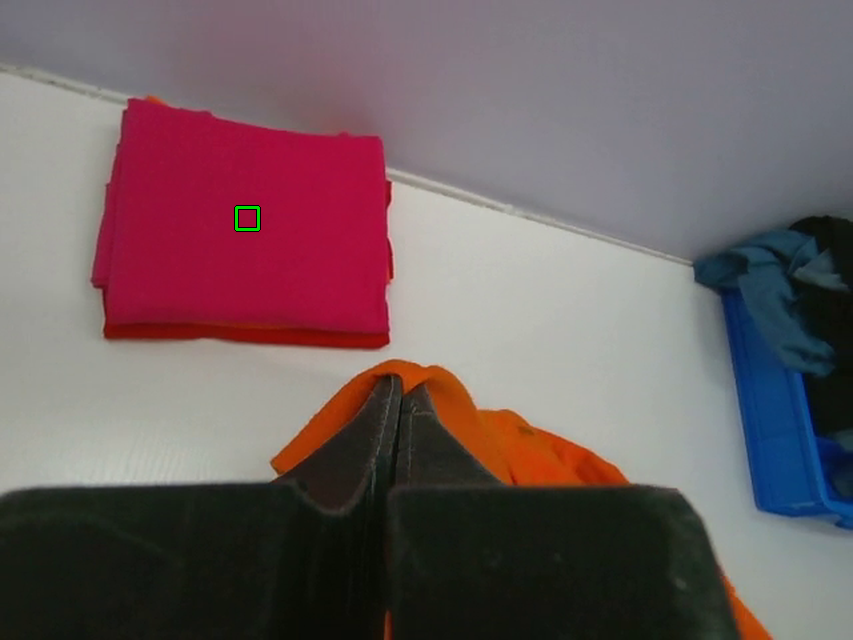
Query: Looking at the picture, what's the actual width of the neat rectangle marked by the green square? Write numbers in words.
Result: Twenty-six centimetres.
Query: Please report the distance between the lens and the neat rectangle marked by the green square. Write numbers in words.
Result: Forty-eight centimetres.
